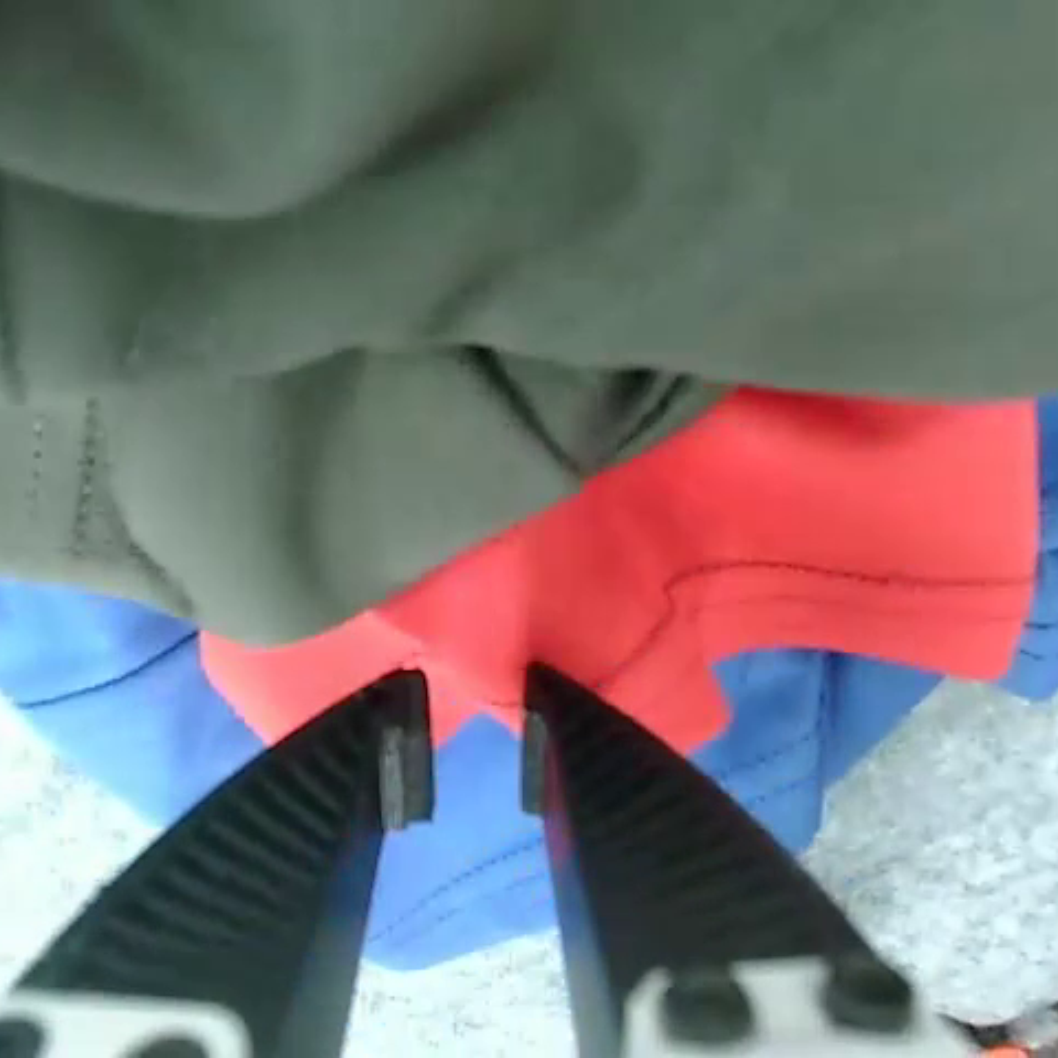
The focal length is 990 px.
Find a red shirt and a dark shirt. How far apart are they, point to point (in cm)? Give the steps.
Red shirt: pixel (776, 574), depth ≈ 14.7 cm
Dark shirt: pixel (450, 265), depth ≈ 8.6 cm
Offset in the image plane ≈ 5.4 cm
Depth offset = 14.7 − 8.6 = 6.1 cm
Straight-line distance = √(offset in the image plane² + depth offset²) = √(5.4² + 6.1²) = 8.1 cm
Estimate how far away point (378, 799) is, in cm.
11.7
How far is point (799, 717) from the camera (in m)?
0.16
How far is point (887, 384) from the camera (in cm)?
8.8
